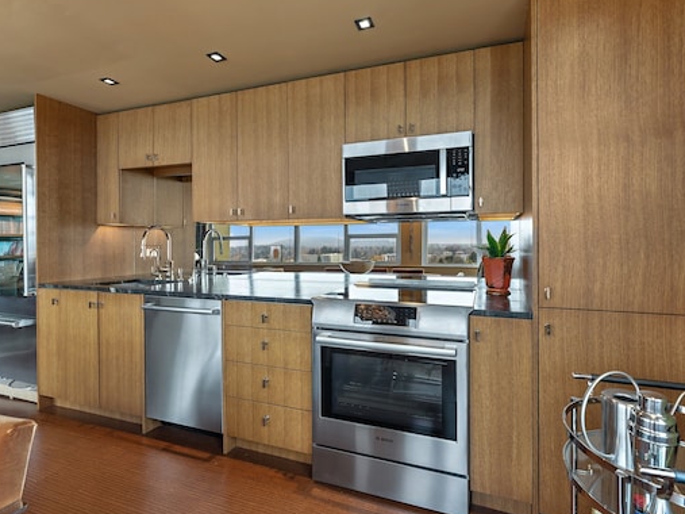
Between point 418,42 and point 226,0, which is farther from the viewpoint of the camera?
point 418,42

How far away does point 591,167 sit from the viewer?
64.0 inches

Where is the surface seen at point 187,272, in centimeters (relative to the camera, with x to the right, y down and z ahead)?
(-146, 15, 379)

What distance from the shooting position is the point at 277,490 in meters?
2.11

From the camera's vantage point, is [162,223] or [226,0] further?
[162,223]

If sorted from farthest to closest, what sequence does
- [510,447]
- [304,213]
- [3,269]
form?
[3,269] → [304,213] → [510,447]

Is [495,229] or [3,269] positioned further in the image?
[3,269]

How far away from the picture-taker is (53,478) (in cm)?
227

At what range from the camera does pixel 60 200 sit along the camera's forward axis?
3.34 metres

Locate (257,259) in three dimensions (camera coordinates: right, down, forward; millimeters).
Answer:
(-711, 16, 3348)

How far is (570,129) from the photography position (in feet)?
5.43

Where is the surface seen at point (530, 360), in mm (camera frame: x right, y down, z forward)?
(856, 469, 1747)

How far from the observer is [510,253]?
2523 mm

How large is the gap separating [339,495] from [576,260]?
5.40 feet

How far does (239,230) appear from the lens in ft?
11.2

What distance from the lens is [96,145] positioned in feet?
11.9

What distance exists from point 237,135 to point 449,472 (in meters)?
2.64

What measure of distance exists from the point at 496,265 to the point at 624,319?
735 mm

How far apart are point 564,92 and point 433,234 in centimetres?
122

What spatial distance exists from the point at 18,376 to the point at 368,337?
3.19m

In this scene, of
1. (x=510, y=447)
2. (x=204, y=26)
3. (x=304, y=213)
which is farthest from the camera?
(x=304, y=213)

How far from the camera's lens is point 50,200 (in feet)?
10.7

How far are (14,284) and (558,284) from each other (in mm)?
4090
